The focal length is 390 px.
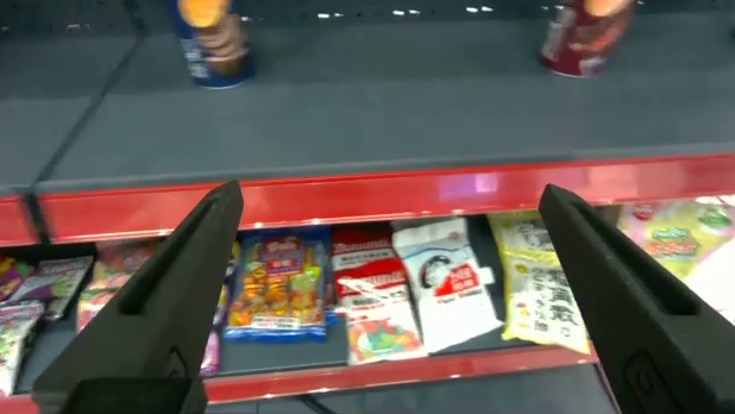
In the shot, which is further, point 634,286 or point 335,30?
point 335,30

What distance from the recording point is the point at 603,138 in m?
0.343

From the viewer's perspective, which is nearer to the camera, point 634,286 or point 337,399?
point 634,286

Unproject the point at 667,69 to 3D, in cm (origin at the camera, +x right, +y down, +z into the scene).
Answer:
(33.4, -15.3, 43.7)

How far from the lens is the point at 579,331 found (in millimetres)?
635

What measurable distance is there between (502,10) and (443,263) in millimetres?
402

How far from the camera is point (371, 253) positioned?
719mm

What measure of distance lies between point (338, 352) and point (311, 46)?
451 millimetres

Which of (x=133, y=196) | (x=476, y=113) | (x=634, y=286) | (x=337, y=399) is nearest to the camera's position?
(x=634, y=286)

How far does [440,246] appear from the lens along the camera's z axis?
71.2cm

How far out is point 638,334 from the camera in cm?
8.1

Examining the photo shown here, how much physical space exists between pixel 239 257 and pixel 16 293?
40.2 centimetres

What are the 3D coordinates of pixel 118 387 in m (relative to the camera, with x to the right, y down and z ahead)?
(-0.040, 0.029, 0.061)

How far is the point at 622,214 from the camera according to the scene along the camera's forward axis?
619mm

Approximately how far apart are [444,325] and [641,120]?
16.21 inches

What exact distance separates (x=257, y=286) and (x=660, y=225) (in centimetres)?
66.2

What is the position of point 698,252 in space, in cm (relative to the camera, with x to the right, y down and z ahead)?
(53.1, 7.3, 62.4)

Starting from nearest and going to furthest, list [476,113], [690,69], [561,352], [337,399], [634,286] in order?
[634,286]
[476,113]
[690,69]
[561,352]
[337,399]

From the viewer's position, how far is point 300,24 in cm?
51.6

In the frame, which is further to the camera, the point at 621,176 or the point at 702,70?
the point at 702,70

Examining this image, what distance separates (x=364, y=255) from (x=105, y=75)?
47.0cm

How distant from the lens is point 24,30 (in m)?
0.499

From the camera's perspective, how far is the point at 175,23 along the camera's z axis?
0.377 m
